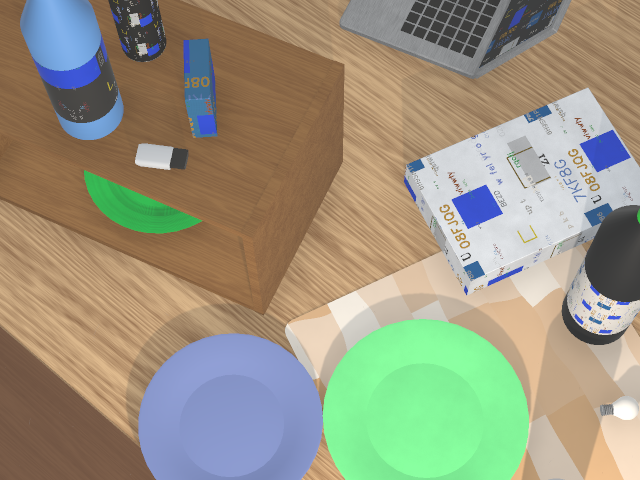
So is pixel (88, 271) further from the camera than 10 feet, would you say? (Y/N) N
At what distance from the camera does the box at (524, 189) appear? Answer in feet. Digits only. 5.1
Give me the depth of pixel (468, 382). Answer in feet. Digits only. 5.0
